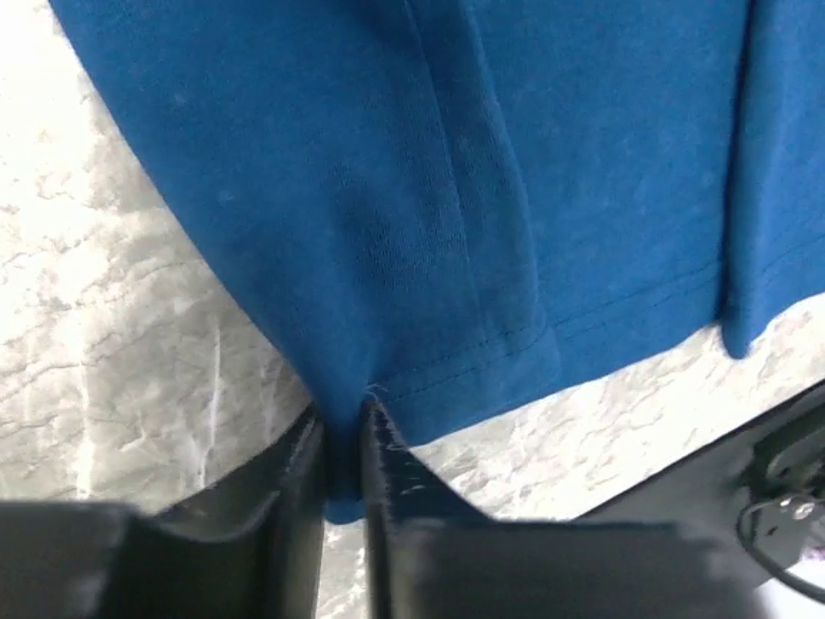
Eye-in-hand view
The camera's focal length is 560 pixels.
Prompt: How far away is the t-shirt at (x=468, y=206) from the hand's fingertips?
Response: Around 2.4 inches.

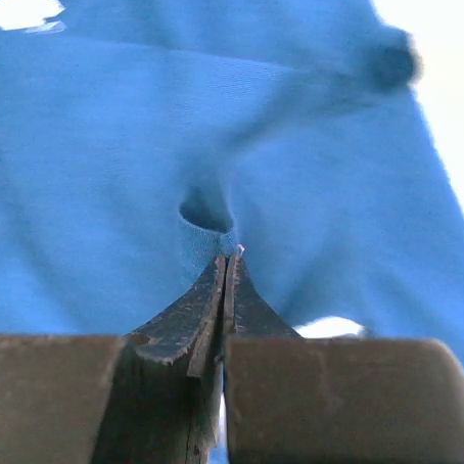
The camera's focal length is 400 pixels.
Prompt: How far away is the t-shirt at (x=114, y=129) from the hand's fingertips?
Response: Around 2.9 inches.

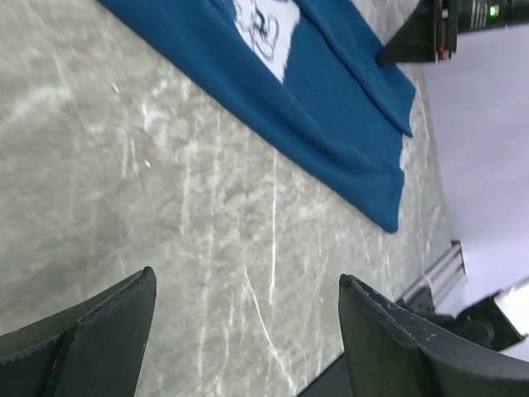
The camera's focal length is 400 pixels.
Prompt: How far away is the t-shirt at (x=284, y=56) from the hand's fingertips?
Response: Around 13.1 inches.

